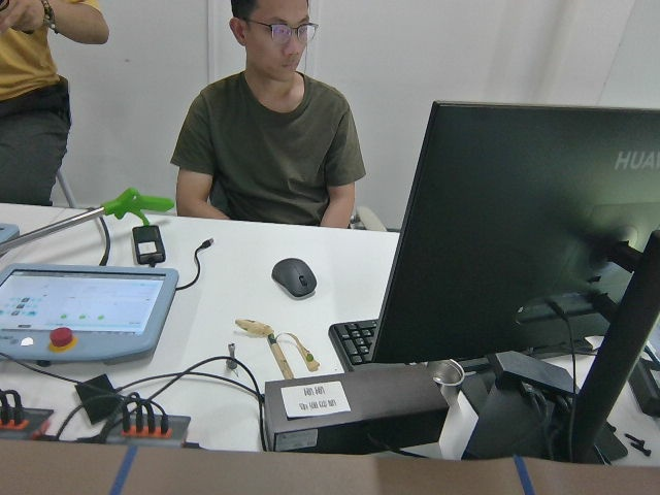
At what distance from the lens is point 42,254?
3.046 ft

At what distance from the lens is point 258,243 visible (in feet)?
3.422

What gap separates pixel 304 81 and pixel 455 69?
1.145m

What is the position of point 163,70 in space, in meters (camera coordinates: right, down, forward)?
(-0.739, -0.773, 2.100)

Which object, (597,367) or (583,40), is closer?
(597,367)

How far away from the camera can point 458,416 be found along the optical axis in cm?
68.7

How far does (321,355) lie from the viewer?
0.764m

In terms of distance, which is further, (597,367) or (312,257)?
(312,257)

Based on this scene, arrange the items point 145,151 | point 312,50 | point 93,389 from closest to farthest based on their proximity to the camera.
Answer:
1. point 93,389
2. point 312,50
3. point 145,151

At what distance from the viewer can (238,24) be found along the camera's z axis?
1.126m

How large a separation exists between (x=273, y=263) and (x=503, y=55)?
1.707m

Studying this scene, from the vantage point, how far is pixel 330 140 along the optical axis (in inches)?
51.20

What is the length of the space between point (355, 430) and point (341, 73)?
1.865m

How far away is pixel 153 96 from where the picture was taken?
2152mm

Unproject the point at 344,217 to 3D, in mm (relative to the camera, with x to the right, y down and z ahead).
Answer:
(38, -81, 1342)

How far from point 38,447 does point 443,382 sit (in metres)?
0.501

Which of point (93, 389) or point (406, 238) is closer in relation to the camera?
point (406, 238)

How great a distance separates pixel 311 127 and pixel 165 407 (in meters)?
0.843

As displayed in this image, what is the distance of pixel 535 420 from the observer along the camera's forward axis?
640mm

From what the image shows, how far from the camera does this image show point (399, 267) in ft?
1.618

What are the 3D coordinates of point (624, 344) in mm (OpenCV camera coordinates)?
(329, 111, 534)

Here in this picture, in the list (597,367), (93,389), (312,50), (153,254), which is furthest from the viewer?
(312,50)

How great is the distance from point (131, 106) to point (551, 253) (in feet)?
6.905
